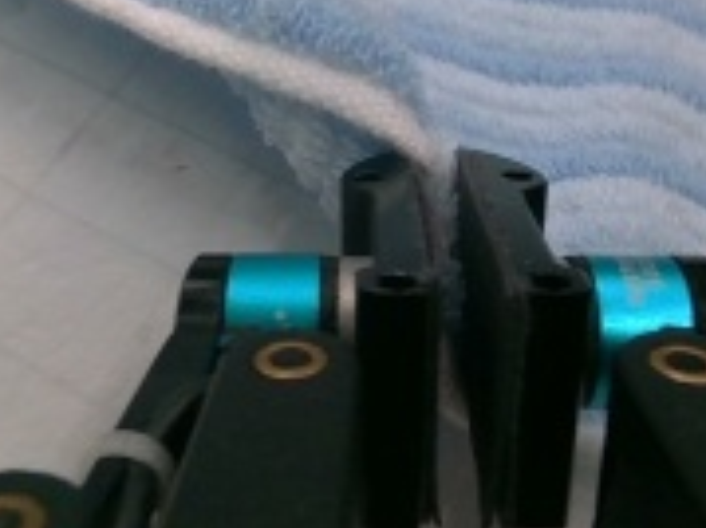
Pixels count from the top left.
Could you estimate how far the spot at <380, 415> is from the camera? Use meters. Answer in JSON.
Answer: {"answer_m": 0.076}
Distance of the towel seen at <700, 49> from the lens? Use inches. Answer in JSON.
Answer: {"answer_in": 5.3}
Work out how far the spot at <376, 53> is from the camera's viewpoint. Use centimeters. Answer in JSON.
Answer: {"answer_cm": 9.5}
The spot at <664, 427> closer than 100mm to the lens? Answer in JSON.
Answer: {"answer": true}
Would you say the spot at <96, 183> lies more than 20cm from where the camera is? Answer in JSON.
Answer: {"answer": false}
